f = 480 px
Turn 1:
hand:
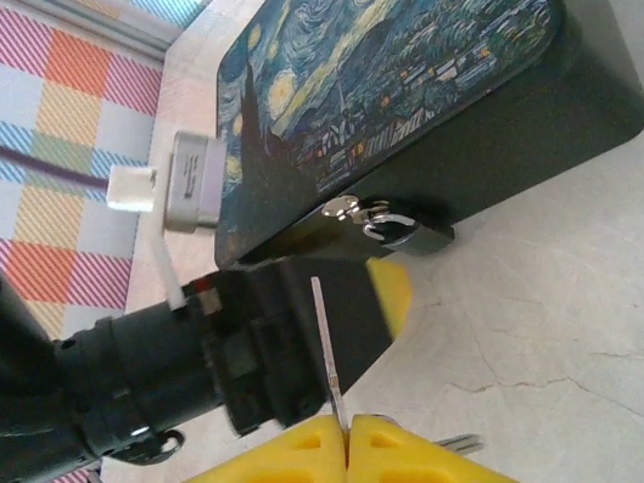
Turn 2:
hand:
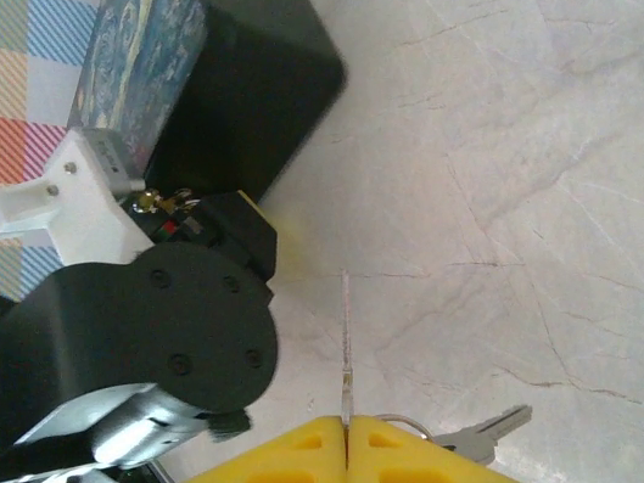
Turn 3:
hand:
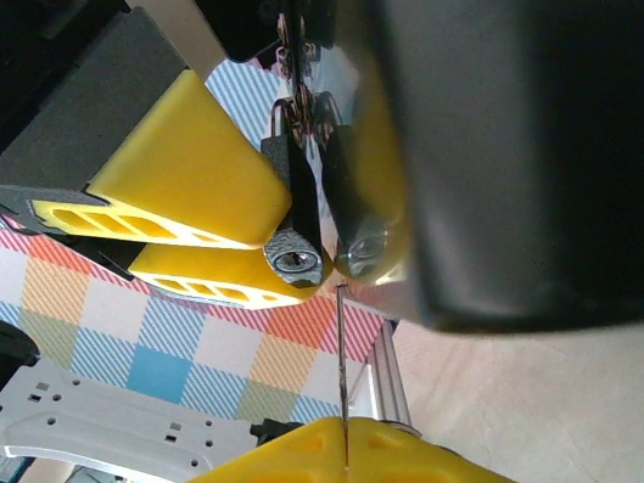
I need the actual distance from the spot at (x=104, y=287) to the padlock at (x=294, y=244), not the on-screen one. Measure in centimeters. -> 66.2 centimeters or so.
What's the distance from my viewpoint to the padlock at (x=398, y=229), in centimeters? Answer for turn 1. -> It's 25.3 centimeters away.
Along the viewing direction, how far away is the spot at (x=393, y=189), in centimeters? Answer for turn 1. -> Somewhere near 22.8 centimeters.
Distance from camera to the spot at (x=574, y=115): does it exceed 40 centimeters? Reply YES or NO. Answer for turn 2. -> NO
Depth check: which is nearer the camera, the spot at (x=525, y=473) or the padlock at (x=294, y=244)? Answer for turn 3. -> The padlock at (x=294, y=244), by the look of it.
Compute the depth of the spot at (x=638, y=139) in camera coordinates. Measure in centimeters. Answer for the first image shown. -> It's roughly 20.4 centimeters from the lens.
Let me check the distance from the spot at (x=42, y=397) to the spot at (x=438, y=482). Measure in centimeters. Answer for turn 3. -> approx 38.3 centimeters
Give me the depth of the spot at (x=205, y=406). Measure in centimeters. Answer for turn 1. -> 20.7 centimeters, roughly.
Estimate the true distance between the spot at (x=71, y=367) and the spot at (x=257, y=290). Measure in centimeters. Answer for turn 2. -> Roughly 6.4 centimeters in a straight line.
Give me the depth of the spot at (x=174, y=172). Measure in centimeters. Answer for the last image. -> Around 10.1 centimeters.
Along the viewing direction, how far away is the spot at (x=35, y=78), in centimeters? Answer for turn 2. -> About 67.5 centimeters from the camera.
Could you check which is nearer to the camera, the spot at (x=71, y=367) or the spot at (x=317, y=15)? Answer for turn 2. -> The closer one is the spot at (x=71, y=367).
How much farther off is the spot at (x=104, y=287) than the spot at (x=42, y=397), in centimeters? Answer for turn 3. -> 33.4 centimeters more distance.
